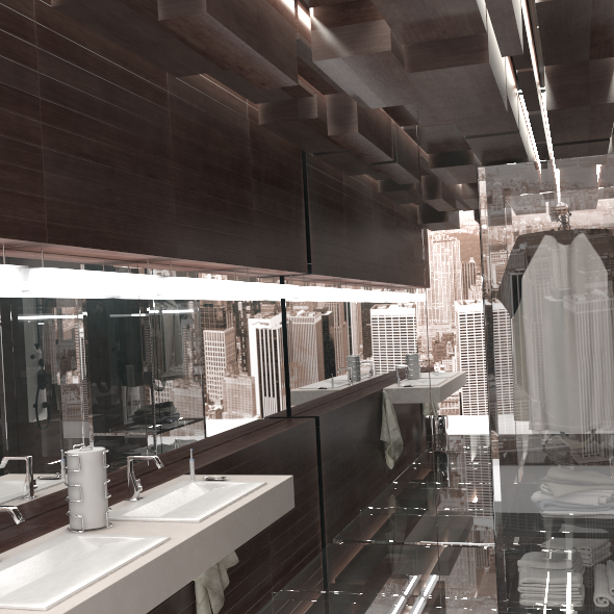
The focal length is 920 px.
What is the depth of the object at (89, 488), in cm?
296.6
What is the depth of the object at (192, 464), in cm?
373.2
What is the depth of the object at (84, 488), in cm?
295.9
